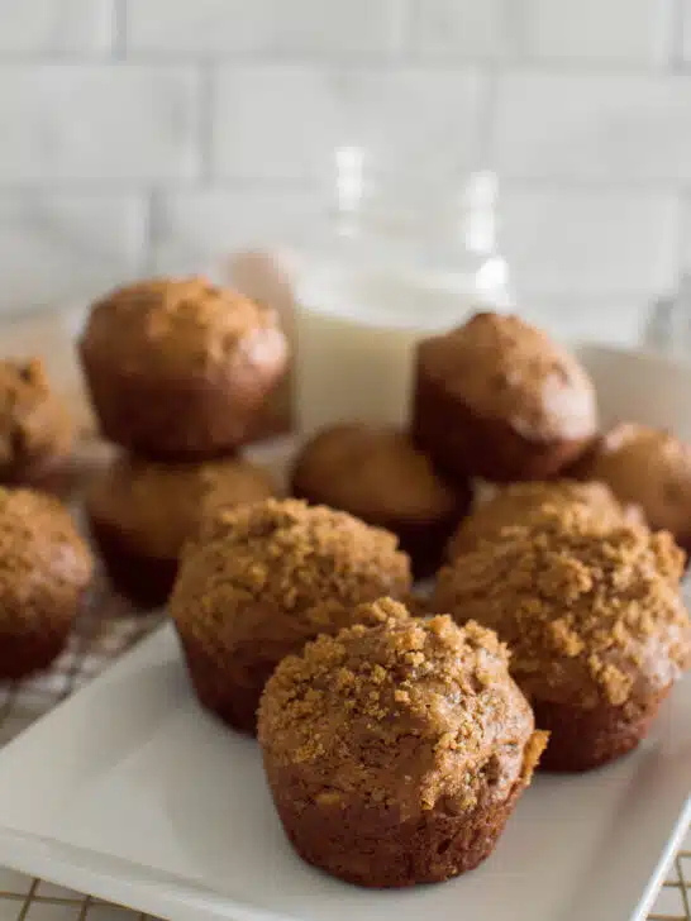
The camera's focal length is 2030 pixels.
Question: Would a 0.03 m slot accommodate the muffin on wire rack @ (180,367) widthwise? Answer yes or no.
Answer: no

Question: What is the true length of the glass of milk, not its size in pixels? Report lengths in metres.
Answer: 0.126 m

Question: Set the gripper width for the baked good @ (398,748): how wide is it? Report lengths in metres.
Answer: 0.074 m

Question: Order the muffin on wire rack @ (180,367) and the baked good @ (398,748) by distance to the camera: which is closest?
Answer: the baked good

